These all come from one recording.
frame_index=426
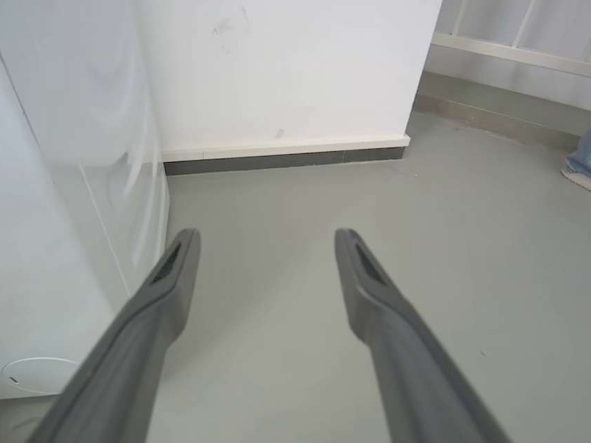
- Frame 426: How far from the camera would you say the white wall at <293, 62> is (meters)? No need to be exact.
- about 0.82 meters
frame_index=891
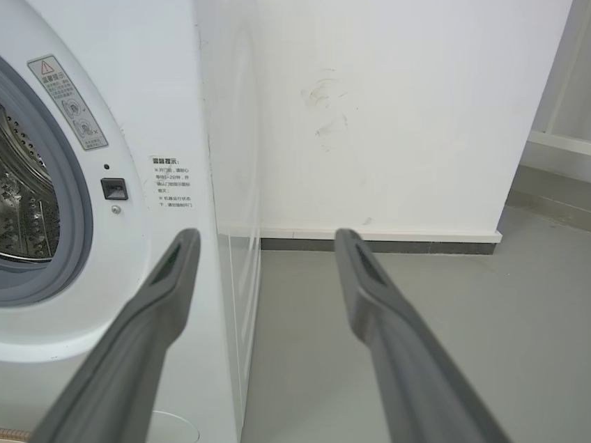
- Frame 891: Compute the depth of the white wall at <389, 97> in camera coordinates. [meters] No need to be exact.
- about 0.85 meters
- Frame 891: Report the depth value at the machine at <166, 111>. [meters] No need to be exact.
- about 0.26 meters
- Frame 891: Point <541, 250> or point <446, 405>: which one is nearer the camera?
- point <446, 405>
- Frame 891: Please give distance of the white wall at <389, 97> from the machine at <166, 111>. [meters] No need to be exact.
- about 0.70 meters
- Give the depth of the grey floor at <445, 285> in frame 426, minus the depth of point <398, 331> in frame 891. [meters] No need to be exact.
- 0.64 meters
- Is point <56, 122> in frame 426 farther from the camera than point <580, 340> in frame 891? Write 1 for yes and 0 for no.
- 0
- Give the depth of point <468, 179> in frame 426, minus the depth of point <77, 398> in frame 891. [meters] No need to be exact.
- 0.97 meters
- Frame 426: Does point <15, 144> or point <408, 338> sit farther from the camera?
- point <15, 144>
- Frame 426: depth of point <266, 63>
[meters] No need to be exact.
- about 0.81 meters
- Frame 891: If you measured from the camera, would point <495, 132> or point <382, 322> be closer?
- point <382, 322>
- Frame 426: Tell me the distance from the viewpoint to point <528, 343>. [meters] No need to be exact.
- about 0.63 meters
